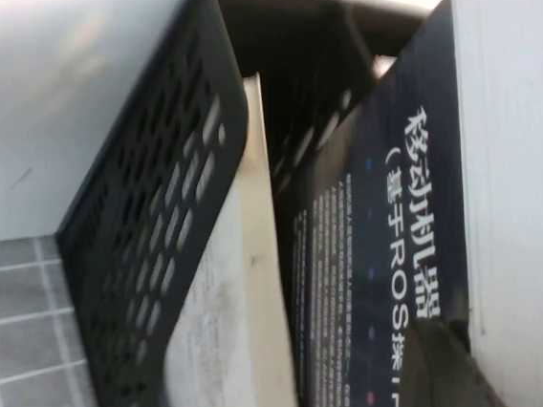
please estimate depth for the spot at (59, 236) 46.9 cm
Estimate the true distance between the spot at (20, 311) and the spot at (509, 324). 41.0 cm
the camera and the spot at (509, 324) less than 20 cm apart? yes
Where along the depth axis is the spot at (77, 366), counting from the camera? 43.1 cm
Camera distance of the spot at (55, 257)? 47.2 cm
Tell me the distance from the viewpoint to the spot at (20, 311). 43.4 cm
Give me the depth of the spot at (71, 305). 45.6 cm
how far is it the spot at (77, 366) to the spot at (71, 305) 5.1 cm
